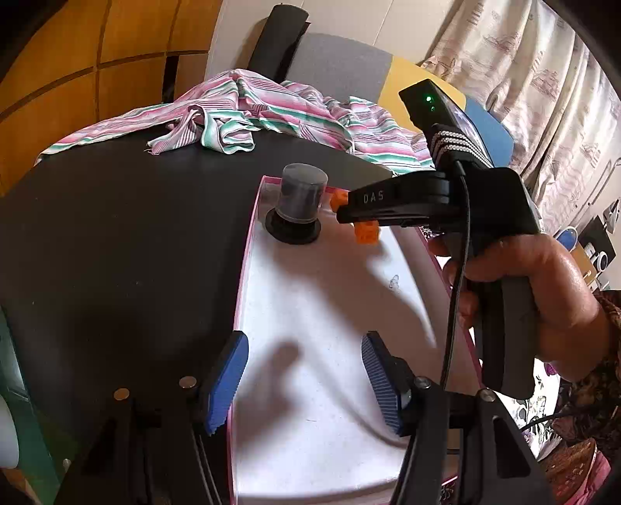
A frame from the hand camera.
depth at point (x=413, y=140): 27.0 in
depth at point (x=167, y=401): 2.4 in
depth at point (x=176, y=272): 6.9 in
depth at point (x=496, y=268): 3.9 in
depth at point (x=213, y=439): 4.2 in
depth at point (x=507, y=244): 3.5 in
